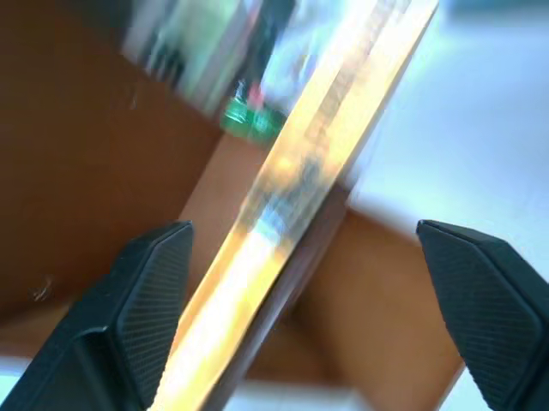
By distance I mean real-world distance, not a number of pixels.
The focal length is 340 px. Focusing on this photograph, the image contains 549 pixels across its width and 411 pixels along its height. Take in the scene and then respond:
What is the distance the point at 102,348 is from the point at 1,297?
0.182 meters

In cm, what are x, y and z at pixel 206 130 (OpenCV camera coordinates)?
(-5.9, -6.5, 29.1)

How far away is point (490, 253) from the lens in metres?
0.072

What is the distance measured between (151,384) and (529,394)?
0.243 ft

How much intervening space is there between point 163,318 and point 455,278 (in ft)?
0.233

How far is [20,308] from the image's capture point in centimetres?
20.4

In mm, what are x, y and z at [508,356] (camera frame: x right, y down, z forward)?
(45, 29, 64)

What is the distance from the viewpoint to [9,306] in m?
0.196

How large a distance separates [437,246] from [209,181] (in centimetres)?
24.7

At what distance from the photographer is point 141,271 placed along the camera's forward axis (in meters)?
0.068

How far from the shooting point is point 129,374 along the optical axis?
6.2 cm

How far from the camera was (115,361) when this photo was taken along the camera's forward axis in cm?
6.0

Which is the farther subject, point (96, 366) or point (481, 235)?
point (481, 235)

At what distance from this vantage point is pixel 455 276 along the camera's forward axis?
83 millimetres

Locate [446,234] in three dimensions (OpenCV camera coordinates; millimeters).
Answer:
(44, 7, 87)

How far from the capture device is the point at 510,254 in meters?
0.072

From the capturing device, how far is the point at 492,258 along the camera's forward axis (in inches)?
2.80

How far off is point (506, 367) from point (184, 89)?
24.9cm

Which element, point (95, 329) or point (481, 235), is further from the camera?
point (481, 235)

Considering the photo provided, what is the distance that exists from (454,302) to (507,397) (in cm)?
2.3
